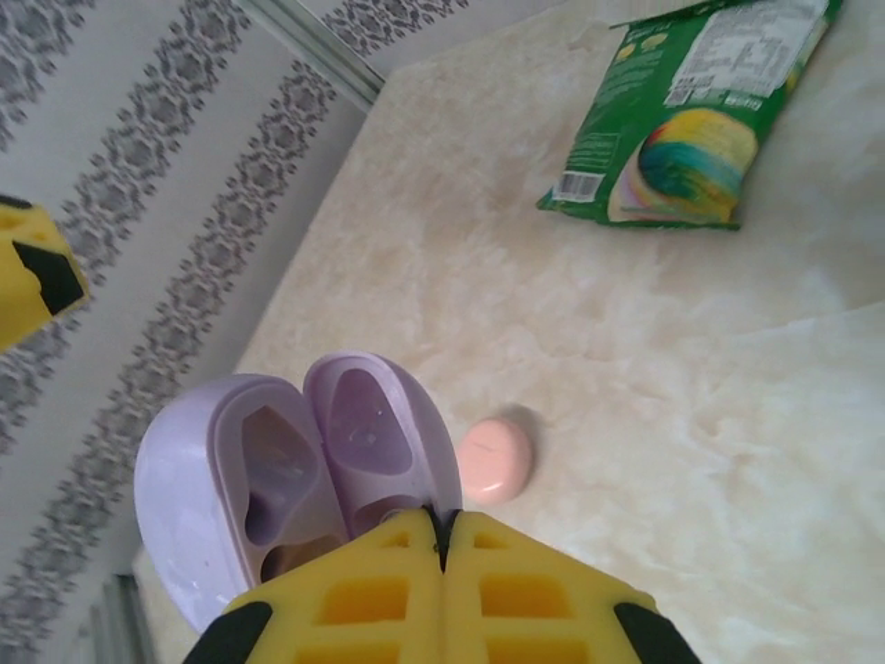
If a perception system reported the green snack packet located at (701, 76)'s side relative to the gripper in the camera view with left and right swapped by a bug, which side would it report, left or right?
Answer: left
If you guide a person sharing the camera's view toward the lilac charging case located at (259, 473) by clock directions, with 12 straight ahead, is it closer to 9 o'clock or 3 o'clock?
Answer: 9 o'clock
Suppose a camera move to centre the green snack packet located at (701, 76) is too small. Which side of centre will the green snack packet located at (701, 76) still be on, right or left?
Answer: right
